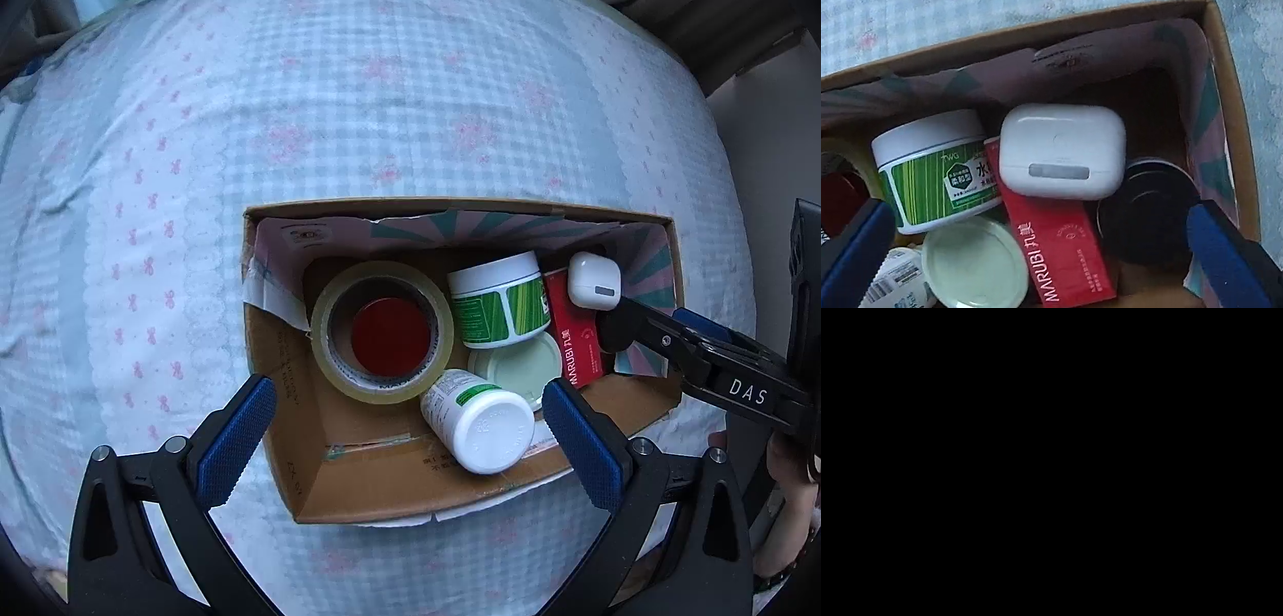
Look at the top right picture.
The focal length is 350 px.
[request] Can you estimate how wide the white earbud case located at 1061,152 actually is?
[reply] That'd be about 57 millimeters.
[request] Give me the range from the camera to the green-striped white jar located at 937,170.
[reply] The camera is 171 millimeters from the green-striped white jar located at 937,170.
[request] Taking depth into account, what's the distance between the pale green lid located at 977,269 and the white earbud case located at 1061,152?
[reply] My estimate is 93 millimeters.
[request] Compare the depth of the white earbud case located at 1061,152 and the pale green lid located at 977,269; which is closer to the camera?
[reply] The white earbud case sits closer.
